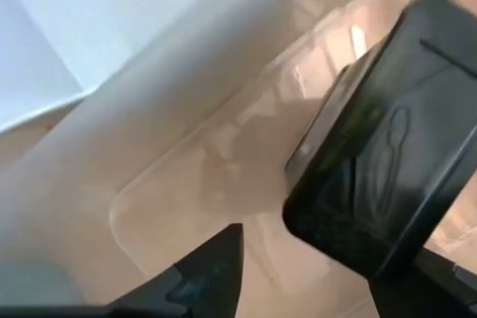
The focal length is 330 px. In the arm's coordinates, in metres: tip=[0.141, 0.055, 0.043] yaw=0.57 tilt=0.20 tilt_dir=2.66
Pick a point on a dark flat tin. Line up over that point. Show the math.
Dark flat tin: pixel (410, 142)
Spot straight below the gripper: (305, 197)
Gap right in the picture: about 0.021 m
Gap up in the picture: about 0.034 m
Picture right, in the arm's axes = (cos(yaw), sin(yaw)) = (cos(0.57), sin(0.57)) = (0.842, 0.540)
Picture up, in the arm's axes = (-sin(yaw), cos(yaw)) = (-0.540, 0.842)
Move = gap right * picture right + gap up * picture up = 0.021 * (0.842, 0.540) + 0.034 * (-0.540, 0.842) = (-0.001, 0.040) m
Goal = tip + move = (0.141, 0.055) + (-0.001, 0.040) = (0.140, 0.095) m
Distance to move = sqrt((-0.001)^2 + 0.040^2) = 0.040 m
Lined up before the move (within 0.02 m)? 0.040 >= 0.02, so no
